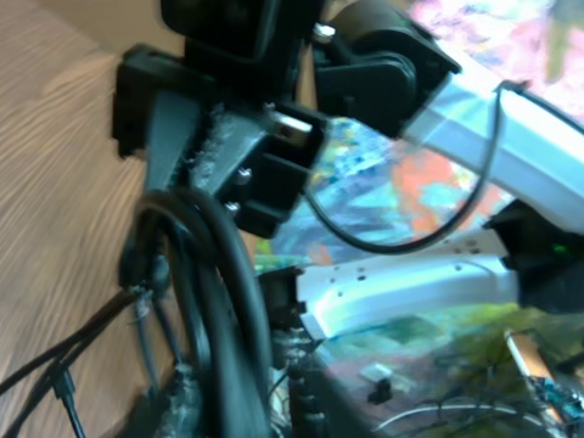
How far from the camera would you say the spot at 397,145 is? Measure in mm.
945 mm
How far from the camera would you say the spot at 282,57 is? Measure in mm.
156 mm
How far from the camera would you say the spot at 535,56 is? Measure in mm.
811 mm
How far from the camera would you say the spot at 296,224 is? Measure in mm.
1099 mm
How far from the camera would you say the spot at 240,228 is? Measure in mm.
204 mm
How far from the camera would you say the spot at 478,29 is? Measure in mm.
781 mm
